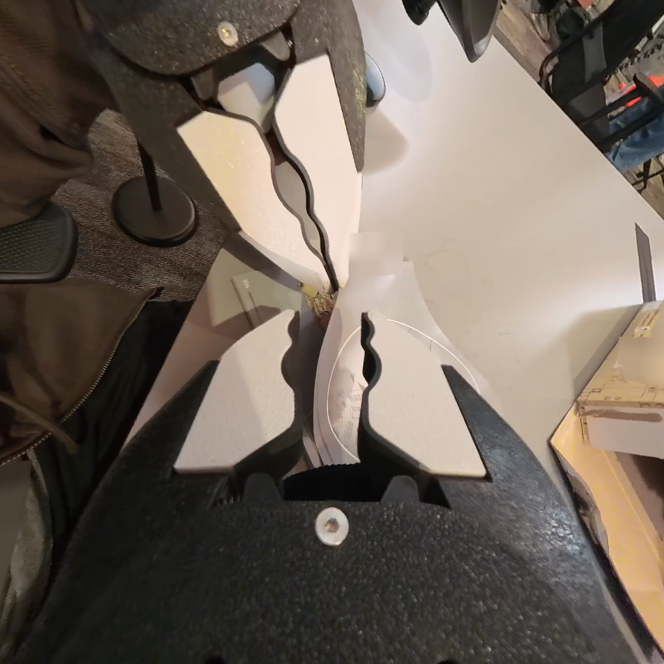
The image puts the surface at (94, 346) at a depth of 0.264 m.
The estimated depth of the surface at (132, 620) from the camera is 0.039 m.
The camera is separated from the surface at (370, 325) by 0.116 m.
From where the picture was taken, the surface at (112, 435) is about 0.269 m away.
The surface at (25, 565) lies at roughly 0.207 m from the camera.
